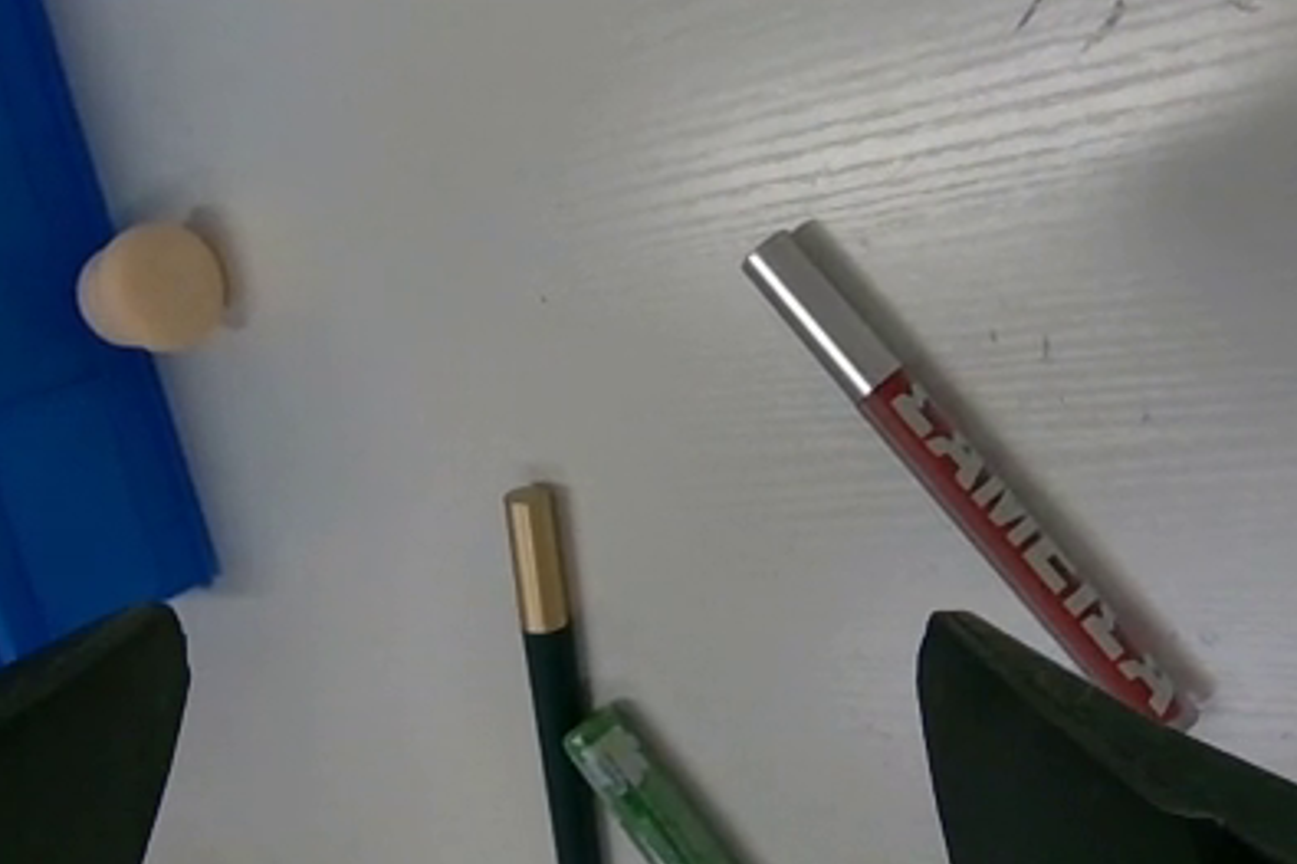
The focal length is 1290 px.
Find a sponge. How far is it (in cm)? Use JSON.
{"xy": [149, 280], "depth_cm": 39.4}
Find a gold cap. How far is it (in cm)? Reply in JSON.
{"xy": [536, 560], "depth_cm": 35.4}
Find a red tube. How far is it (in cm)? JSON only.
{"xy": [980, 481], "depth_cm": 26.6}
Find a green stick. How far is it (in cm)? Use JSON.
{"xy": [664, 822], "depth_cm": 35.5}
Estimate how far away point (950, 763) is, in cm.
13.7
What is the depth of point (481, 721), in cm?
40.9
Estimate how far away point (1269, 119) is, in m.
0.219
